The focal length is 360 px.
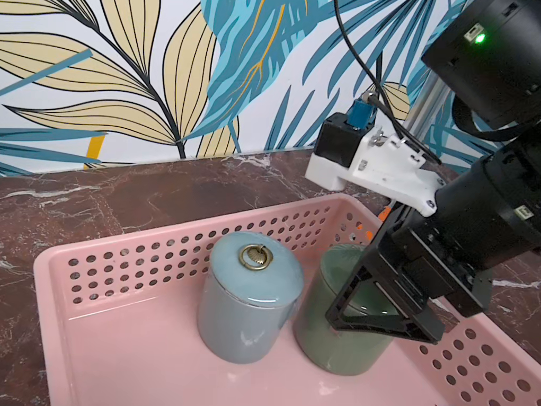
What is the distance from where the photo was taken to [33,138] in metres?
0.439

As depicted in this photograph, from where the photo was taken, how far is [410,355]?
38.9 centimetres

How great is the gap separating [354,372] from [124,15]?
46.3 centimetres

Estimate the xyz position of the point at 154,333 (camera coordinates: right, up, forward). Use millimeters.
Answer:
(-109, -115, 314)

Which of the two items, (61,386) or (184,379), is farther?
(184,379)

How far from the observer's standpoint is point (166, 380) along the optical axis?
0.936 feet

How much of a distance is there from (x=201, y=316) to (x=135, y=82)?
33.7cm

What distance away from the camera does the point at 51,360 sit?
0.628ft

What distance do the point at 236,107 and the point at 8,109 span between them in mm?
346

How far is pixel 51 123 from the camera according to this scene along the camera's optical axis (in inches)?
17.50

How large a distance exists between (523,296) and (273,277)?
396mm

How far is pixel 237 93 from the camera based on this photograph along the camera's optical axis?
600mm

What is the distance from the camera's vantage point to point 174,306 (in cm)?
34.4

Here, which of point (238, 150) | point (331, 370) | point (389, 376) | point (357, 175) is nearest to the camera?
point (357, 175)

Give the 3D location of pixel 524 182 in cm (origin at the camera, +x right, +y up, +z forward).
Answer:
(13.7, 0.9, 24.3)

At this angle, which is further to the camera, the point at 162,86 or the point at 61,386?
the point at 162,86

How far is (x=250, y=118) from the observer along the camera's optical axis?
0.646 m

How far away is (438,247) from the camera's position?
26.3 centimetres

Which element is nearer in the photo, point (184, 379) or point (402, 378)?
point (184, 379)

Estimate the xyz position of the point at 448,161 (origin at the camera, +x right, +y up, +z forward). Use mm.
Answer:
(351, 75, 861)

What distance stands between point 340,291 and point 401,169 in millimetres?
95

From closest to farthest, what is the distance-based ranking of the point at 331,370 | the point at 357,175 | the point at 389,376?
the point at 357,175 → the point at 331,370 → the point at 389,376

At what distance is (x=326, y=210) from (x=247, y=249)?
0.161 meters
